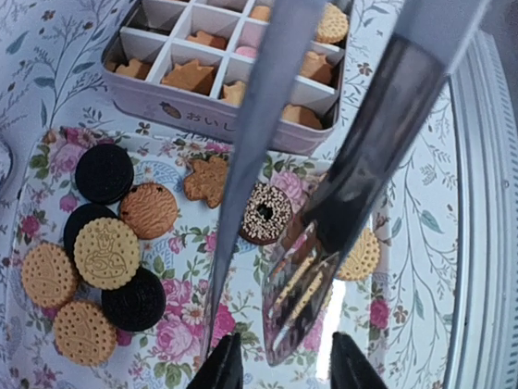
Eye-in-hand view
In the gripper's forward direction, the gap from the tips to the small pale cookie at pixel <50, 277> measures 7 centimeters.
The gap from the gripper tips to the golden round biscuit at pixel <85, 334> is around 16 centimeters.
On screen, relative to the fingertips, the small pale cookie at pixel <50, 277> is higher.
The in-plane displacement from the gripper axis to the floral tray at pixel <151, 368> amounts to 10 centimeters to the left and 11 centimeters down.
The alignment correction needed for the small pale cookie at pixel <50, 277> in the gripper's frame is 17 centimeters to the left and 4 centimeters down.
